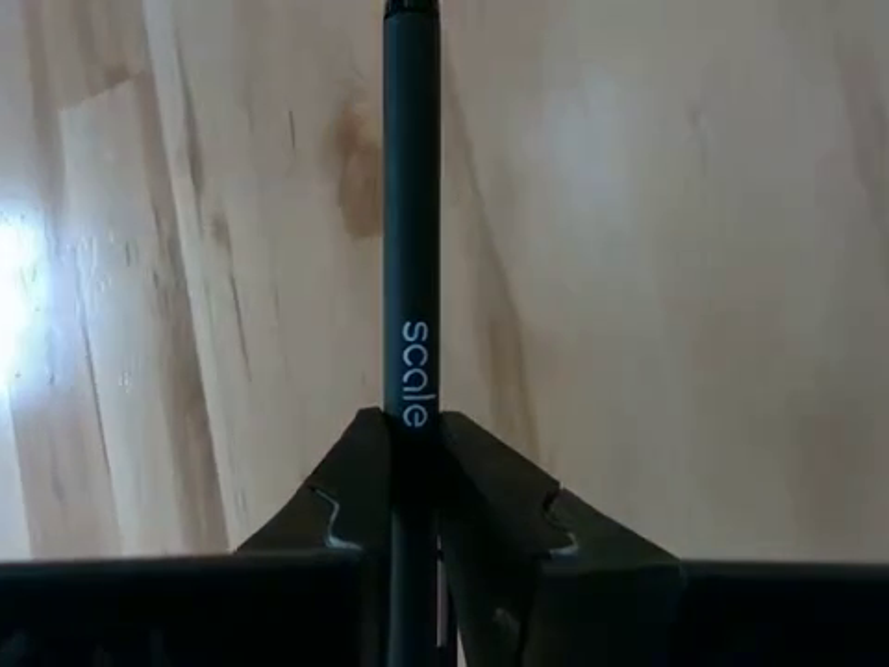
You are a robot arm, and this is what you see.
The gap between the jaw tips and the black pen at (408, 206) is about 43 mm.
